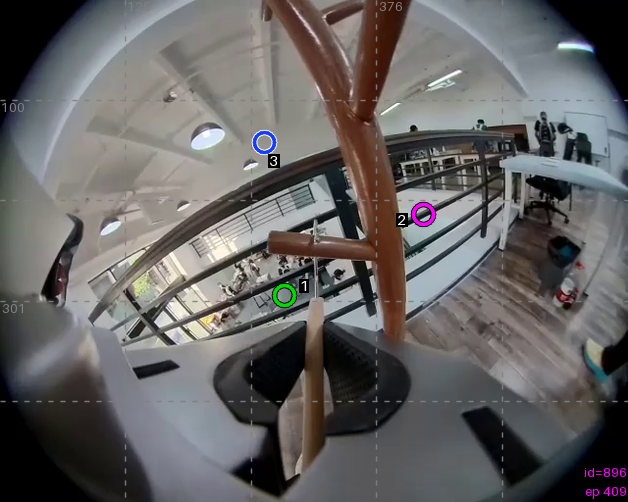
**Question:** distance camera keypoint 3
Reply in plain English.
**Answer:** I'd estimate 14.9 ft.

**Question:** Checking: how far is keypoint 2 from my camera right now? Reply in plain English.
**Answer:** Keypoint 2 sits about 2.2 ft away.

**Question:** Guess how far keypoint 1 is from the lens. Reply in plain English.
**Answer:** The depth is 17.1 ft.

